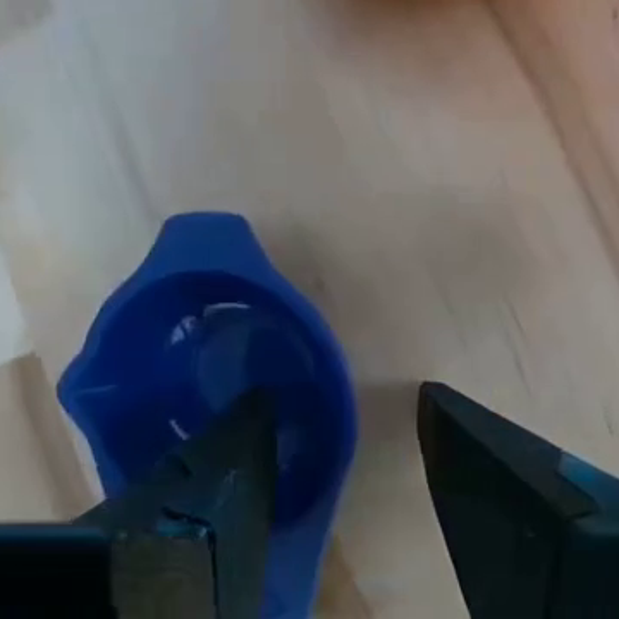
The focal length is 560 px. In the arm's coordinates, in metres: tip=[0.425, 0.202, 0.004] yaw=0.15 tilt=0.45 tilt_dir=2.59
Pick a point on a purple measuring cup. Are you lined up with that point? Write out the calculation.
Purple measuring cup: pixel (215, 372)
Going straight down, the gripper lands at: (355, 406)
Offset right in the image ≈ -0.030 m
Offset up in the image ≈ 0.005 m
Image right, in the arm's axes = (cos(yaw), sin(yaw)) = (cos(0.15), sin(0.15)) = (0.989, 0.149)
Image up, in the arm's axes = (-sin(yaw), cos(yaw)) = (-0.149, 0.989)
Move = offset right × image right + offset up × image up = -0.030 × (0.989, 0.149) + 0.005 × (-0.149, 0.989) = (-0.030, 0.000) m
Goal = tip + move = (0.425, 0.202) + (-0.030, 0.000) = (0.395, 0.202) m
Length of the move = √((-0.030)² + 0.000²) = 0.030 m
Lined up (within 0.02 m)? 0.030 ≥ 0.02, so no
